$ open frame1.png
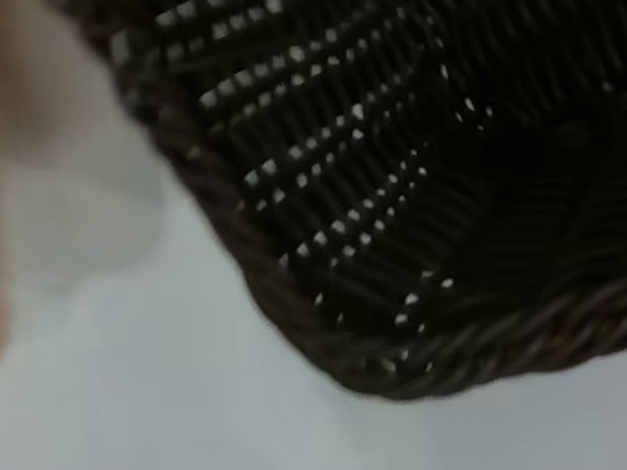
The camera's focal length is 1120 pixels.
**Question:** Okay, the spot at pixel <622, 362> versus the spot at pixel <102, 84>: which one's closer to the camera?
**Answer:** It looks like the spot at pixel <622, 362> is nearer.

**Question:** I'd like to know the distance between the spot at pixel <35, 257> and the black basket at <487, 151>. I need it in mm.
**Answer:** Estimated: 211 millimetres.

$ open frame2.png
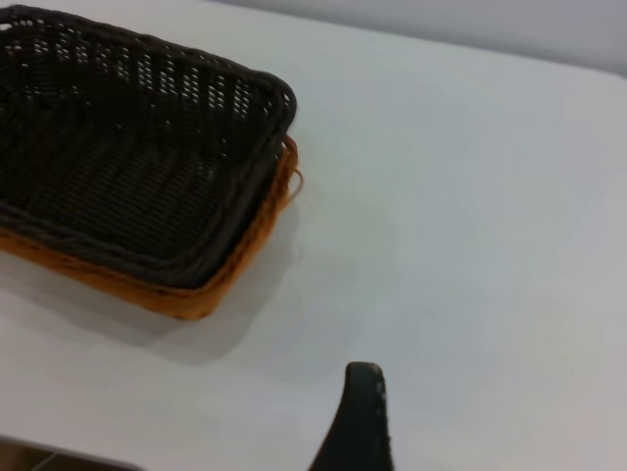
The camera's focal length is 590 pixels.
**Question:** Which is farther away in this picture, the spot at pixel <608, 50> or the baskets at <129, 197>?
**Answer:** The spot at pixel <608, 50> is the farther one.

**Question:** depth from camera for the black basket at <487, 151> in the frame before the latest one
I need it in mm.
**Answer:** Looks like 325 millimetres.

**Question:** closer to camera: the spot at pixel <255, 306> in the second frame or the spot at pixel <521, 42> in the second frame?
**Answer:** The spot at pixel <255, 306> in the second frame.

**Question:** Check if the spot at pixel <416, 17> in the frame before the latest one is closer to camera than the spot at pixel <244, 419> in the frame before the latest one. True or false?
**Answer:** true

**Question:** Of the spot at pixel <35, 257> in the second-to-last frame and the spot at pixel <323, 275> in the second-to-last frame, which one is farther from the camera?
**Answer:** The spot at pixel <35, 257> in the second-to-last frame is more distant.

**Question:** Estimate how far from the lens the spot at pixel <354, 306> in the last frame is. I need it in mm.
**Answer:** Somewhere near 539 millimetres.

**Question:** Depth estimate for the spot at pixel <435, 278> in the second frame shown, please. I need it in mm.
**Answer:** 563 millimetres from the camera.

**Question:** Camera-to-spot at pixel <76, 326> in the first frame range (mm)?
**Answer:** It's about 460 millimetres away.

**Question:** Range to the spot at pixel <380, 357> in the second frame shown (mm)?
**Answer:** It's roughly 514 millimetres from the lens.

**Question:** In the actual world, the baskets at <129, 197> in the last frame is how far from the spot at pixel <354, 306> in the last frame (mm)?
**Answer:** The distance is about 242 millimetres.

